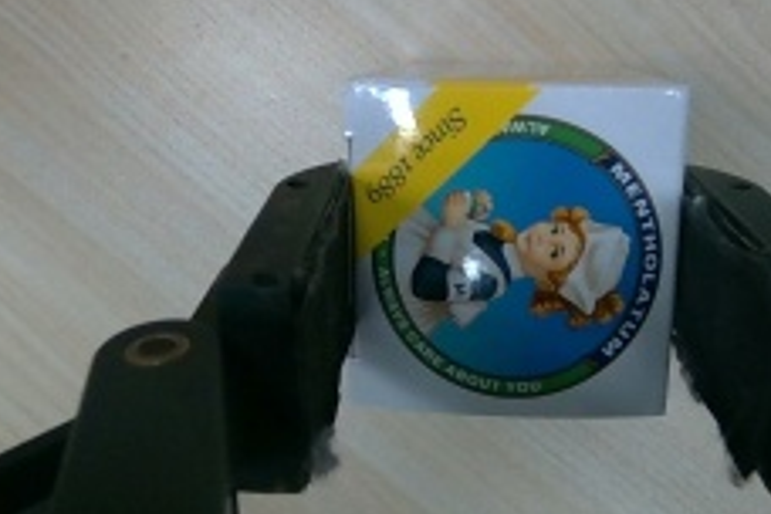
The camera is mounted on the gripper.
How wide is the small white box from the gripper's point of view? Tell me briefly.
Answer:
Close to 1.4 inches.
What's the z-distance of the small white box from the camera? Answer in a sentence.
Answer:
The depth is 3.2 inches.
